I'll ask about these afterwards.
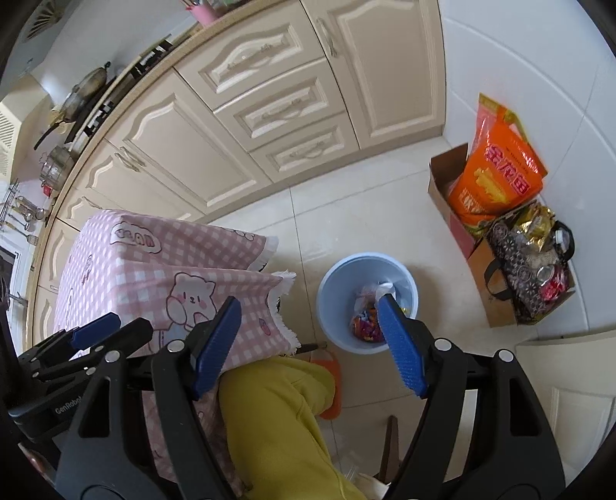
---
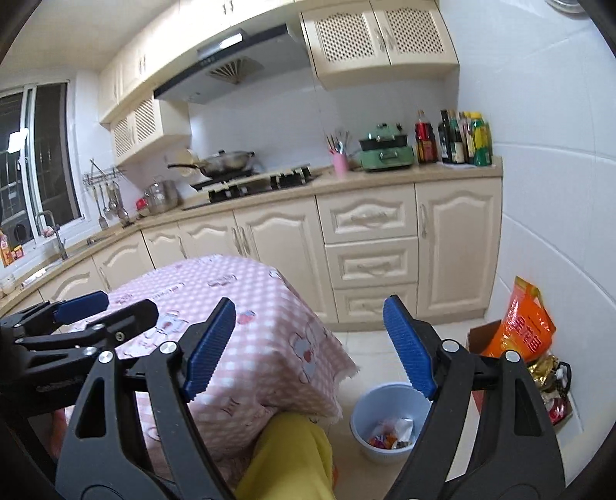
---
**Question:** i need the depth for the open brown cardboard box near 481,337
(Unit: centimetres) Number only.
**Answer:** 74.0

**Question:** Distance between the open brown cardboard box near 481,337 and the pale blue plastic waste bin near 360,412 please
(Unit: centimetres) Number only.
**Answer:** 61.3

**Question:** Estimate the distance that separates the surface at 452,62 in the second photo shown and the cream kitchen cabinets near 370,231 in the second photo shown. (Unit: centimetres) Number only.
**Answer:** 98.5

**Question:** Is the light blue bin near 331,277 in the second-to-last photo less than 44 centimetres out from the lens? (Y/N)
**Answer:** N.

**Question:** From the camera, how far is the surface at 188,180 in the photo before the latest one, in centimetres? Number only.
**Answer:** 90.4

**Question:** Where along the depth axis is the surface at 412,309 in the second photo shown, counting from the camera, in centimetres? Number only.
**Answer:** 104.7

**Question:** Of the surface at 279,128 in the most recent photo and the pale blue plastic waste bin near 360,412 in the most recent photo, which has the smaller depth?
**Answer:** pale blue plastic waste bin near 360,412 in the most recent photo

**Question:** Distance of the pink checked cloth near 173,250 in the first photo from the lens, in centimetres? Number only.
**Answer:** 33.0

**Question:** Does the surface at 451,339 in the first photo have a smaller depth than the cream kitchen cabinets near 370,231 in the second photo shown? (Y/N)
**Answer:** Y.

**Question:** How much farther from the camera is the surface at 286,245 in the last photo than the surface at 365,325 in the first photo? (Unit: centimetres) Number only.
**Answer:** 38.5

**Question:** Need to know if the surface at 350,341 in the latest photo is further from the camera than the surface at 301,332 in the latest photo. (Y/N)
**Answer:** Y.

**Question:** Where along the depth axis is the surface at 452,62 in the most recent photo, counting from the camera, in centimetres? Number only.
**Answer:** 78.3

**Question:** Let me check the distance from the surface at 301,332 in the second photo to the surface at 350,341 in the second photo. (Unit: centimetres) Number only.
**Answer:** 90.6

